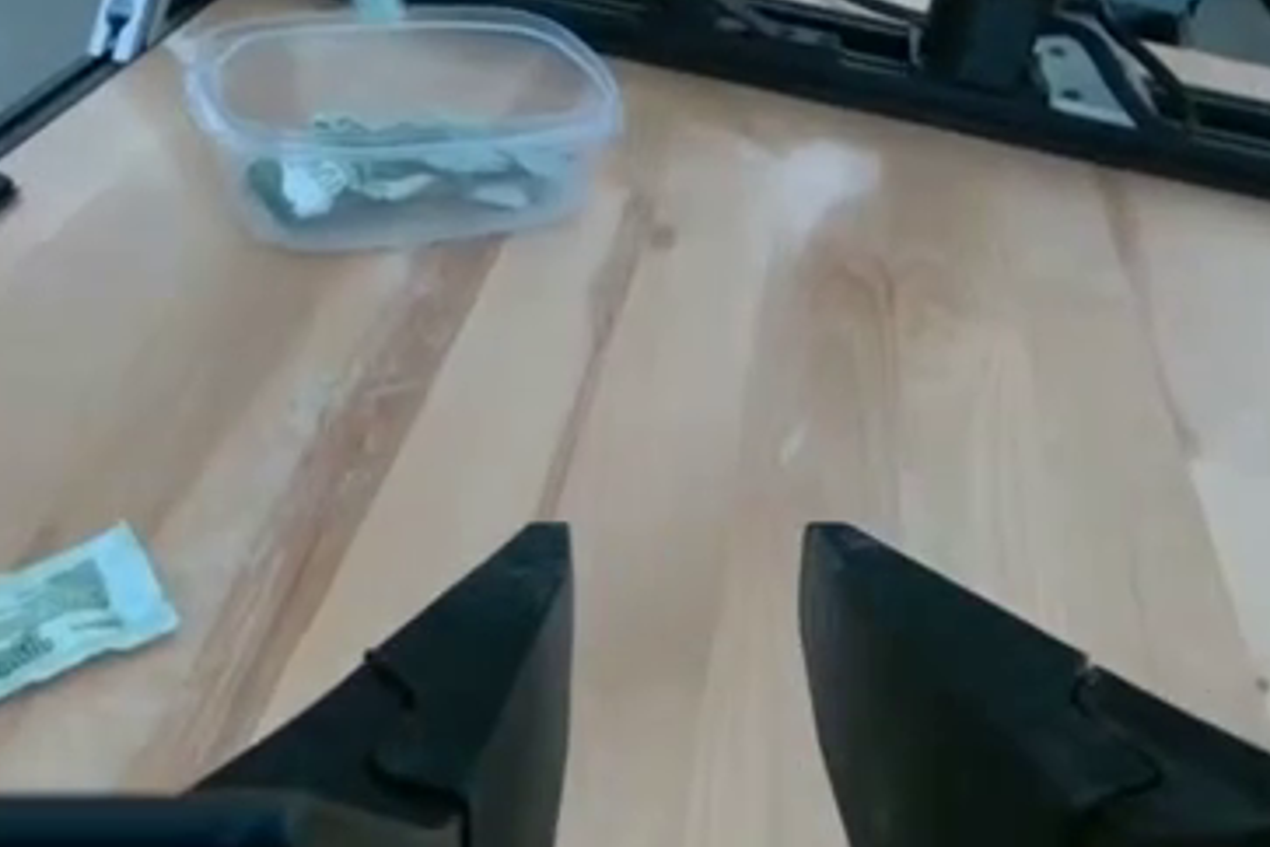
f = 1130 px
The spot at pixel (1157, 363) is 0.0 cm above the tabletop.
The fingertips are 13.8 cm off the tabletop.
